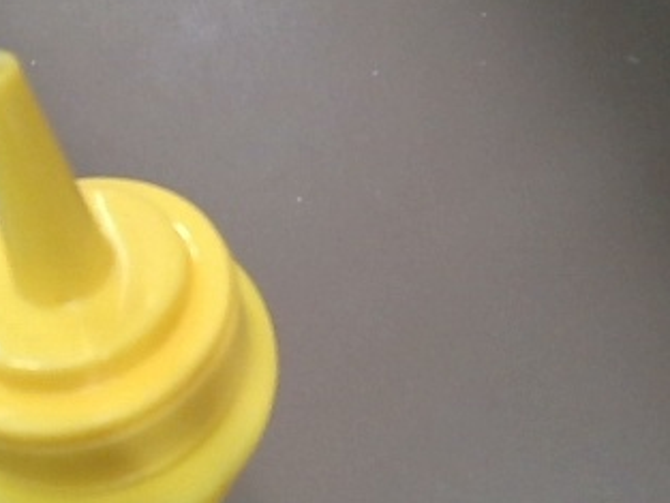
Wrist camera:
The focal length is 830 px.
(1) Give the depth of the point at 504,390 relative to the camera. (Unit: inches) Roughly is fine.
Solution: 15 inches
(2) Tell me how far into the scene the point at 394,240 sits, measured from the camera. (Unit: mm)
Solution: 394 millimetres
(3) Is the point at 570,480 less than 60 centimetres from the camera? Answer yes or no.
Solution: yes
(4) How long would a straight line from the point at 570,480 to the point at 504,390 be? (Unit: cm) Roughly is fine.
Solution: 5 centimetres
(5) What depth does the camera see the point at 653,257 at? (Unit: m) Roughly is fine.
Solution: 0.40 metres
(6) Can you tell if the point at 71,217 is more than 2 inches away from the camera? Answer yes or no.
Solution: yes
